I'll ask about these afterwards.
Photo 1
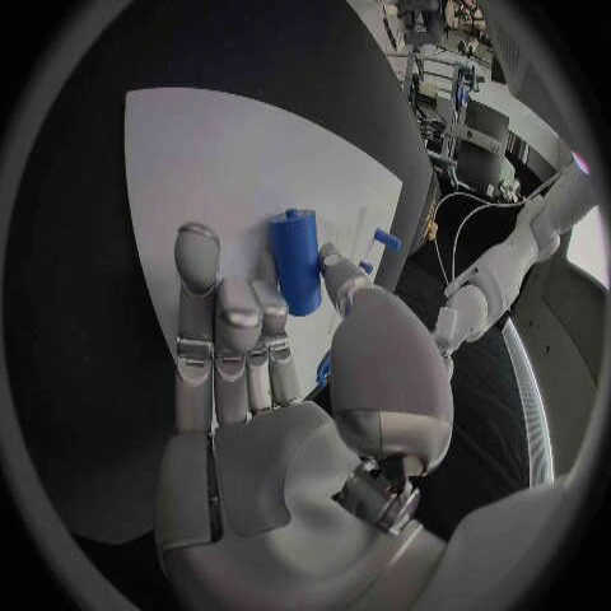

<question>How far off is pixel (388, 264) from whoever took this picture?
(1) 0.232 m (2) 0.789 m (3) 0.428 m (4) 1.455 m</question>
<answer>3</answer>
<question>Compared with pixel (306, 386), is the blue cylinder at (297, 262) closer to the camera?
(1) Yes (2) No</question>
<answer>1</answer>
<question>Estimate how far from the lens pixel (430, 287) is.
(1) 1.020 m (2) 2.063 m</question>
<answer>2</answer>
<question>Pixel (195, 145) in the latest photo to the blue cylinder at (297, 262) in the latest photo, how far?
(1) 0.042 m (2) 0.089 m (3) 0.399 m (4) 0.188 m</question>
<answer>2</answer>
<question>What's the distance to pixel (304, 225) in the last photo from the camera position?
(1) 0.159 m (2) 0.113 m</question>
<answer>2</answer>
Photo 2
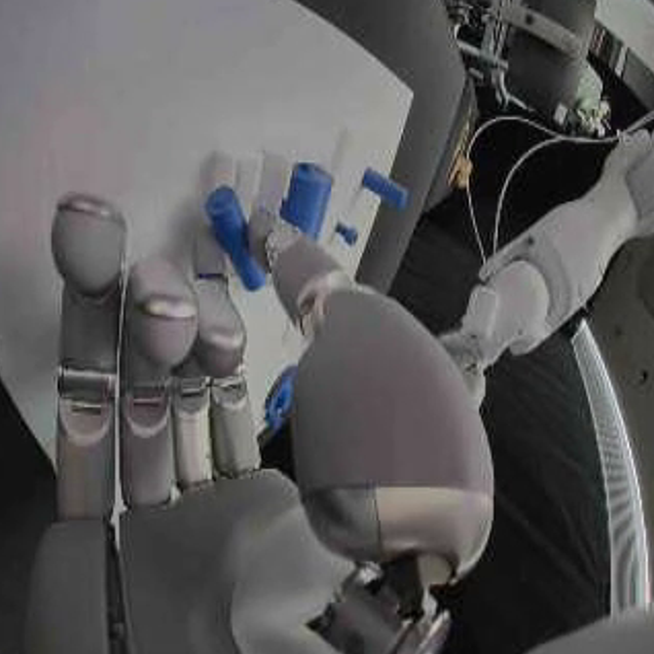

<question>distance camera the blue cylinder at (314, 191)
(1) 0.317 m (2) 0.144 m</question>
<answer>2</answer>
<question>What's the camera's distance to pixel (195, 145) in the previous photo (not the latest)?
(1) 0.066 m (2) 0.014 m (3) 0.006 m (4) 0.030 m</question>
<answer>1</answer>
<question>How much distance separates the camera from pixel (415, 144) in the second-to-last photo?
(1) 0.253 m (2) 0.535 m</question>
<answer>1</answer>
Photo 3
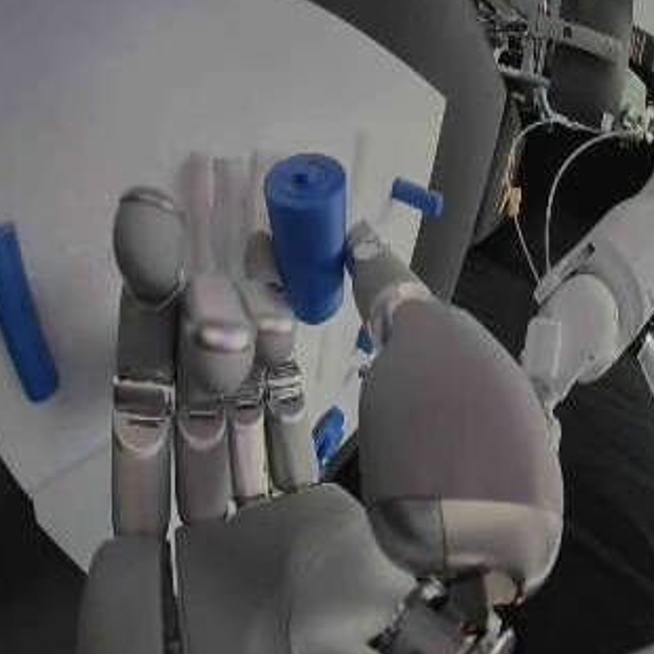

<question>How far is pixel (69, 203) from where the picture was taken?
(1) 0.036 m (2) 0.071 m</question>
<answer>2</answer>
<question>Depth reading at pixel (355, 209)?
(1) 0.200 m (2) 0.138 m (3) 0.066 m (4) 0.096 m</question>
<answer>1</answer>
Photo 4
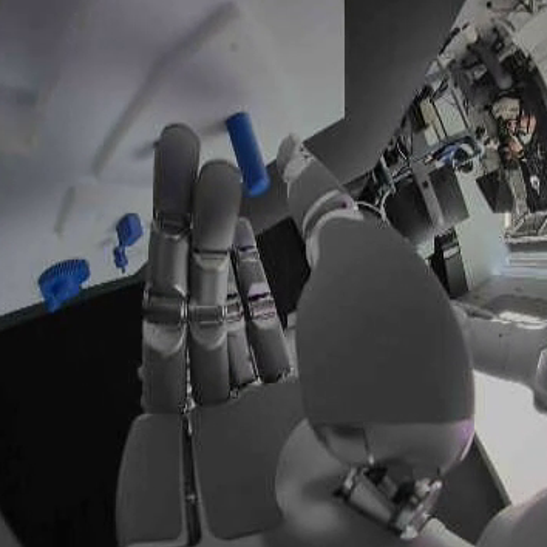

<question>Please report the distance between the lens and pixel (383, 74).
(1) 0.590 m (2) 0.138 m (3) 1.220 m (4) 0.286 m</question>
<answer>2</answer>
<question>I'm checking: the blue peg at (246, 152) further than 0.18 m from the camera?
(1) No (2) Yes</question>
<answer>1</answer>
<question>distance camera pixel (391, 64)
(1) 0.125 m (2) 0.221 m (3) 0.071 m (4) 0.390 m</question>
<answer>1</answer>
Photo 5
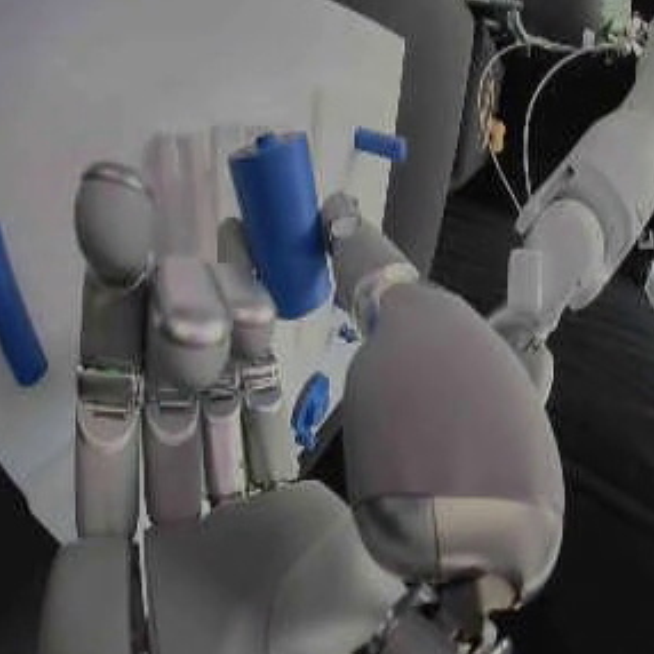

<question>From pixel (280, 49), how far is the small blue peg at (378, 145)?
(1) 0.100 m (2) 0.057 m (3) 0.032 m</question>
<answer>1</answer>
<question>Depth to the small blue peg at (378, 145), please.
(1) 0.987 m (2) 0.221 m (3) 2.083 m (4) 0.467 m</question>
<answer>2</answer>
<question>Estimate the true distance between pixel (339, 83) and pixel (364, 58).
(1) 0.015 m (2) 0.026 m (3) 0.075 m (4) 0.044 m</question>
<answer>4</answer>
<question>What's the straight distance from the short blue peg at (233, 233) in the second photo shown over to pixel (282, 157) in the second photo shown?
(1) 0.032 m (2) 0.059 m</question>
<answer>2</answer>
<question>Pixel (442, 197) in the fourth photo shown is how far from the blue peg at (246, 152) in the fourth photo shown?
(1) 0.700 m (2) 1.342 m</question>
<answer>2</answer>
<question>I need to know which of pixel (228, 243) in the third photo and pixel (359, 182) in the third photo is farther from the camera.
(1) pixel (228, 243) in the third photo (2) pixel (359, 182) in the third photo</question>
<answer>2</answer>
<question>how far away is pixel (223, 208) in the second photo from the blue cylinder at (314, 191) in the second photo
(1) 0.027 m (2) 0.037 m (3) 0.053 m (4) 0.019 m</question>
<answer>3</answer>
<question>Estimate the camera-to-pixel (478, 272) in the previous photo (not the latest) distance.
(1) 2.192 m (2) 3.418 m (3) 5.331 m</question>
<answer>1</answer>
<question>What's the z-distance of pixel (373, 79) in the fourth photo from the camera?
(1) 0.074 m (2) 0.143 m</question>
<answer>2</answer>
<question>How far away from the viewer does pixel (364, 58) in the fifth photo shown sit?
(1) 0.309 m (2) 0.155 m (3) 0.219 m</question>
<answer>3</answer>
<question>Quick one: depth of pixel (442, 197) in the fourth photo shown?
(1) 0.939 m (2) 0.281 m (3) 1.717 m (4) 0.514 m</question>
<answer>1</answer>
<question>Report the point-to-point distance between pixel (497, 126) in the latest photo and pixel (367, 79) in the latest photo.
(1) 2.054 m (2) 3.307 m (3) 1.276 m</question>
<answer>1</answer>
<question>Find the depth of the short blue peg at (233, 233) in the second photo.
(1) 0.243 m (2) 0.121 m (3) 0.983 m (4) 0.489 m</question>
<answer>2</answer>
